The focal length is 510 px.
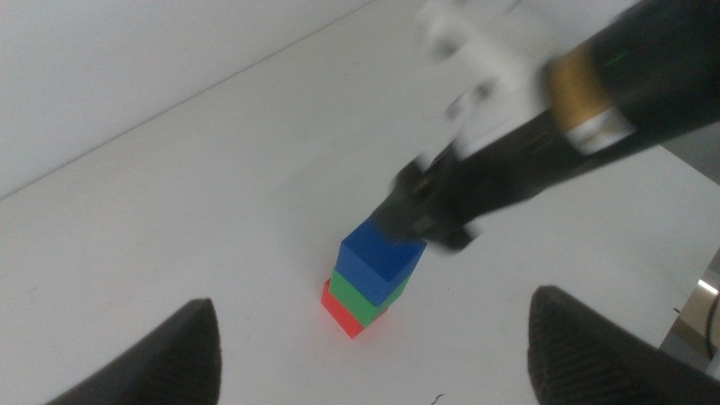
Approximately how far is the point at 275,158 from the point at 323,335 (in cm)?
24.9

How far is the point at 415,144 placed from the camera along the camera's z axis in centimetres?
69.4

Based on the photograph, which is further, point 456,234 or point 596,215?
point 596,215

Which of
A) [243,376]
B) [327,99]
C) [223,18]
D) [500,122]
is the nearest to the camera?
[500,122]

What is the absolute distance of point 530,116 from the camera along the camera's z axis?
0.24 m

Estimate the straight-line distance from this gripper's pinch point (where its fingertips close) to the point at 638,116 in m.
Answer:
0.15

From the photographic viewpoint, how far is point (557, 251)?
0.60 m

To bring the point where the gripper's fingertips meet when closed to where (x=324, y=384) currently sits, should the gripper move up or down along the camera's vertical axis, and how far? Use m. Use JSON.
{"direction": "down", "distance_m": 0.142}

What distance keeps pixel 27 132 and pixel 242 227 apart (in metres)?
0.24

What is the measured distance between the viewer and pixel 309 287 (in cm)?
55.0

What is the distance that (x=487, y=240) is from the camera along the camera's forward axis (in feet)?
1.99

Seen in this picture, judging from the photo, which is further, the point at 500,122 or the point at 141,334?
the point at 141,334

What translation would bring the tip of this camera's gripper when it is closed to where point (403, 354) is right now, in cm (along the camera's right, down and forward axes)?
(4.0, 12.2, 39.2)

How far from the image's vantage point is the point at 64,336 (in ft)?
1.60

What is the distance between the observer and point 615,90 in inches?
8.14

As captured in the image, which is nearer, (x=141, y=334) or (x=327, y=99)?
(x=141, y=334)

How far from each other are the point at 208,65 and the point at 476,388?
19.43 inches

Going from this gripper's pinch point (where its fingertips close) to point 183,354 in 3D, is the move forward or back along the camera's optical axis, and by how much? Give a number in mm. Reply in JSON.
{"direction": "back", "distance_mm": 21}

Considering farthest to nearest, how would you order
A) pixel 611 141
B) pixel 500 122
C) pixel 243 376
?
pixel 243 376 → pixel 500 122 → pixel 611 141

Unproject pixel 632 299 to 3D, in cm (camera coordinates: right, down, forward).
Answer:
(30.5, 10.8, 57.2)

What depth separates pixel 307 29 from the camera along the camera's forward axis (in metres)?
0.76

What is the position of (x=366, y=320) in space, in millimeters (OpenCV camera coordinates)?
(6, 105, 456)

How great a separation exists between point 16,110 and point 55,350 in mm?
234

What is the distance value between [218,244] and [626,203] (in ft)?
1.67

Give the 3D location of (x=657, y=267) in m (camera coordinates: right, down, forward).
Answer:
(0.350, 0.076, 0.601)

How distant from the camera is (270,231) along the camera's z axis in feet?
1.94

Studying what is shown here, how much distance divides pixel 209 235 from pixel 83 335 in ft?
0.52
